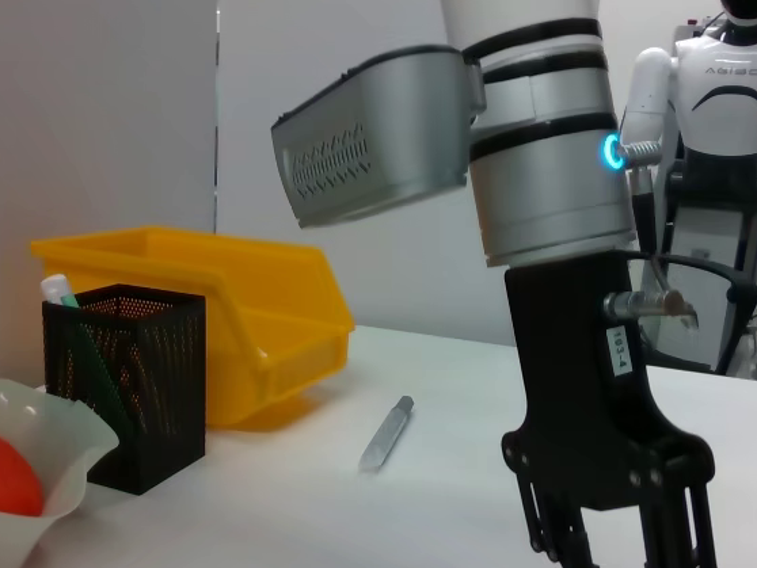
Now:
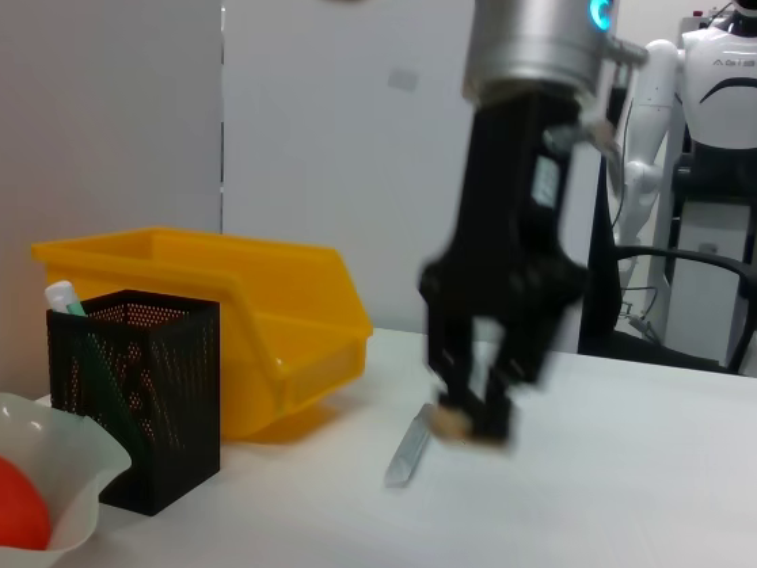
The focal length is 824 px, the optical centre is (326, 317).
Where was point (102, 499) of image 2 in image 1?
[92, 477]
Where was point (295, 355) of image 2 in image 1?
[280, 349]
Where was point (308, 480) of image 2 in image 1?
[288, 465]
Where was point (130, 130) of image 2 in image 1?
[127, 133]
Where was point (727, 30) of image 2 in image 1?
[720, 39]
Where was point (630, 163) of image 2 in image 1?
hidden
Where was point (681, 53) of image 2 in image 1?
[674, 61]
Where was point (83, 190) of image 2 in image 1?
[80, 190]
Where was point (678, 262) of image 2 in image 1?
[671, 267]
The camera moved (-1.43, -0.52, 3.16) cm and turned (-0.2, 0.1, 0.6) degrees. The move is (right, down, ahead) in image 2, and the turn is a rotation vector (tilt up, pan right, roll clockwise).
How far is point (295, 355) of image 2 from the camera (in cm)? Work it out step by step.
Match in image 1: (280, 349)
Lens distortion: small
With the camera's turn undone = (280, 349) rotated by (0.2, -0.1, -0.6) degrees = (279, 347)
Parallax in x = 279 - 295 = -16 px
Pixels from centre = 279 - 326 = -47 px
Depth = (focal length * move right - pixels from centre * move ahead) / parallax = (824 * (-1.43) - (-47) * 3.16) / (-16) = (-1178.32 - (-148.52)) / (-16) = -1029.8 / (-16) = 64.4 cm
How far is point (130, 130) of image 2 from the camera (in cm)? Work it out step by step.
Match in image 1: (127, 133)
Lens distortion: small
With the camera's turn undone = (127, 133) rotated by (0.2, -0.1, -0.6) degrees = (123, 132)
Parallax in x = 123 - 130 = -7 px, too small to triangulate
Depth ≈ 75.3 cm
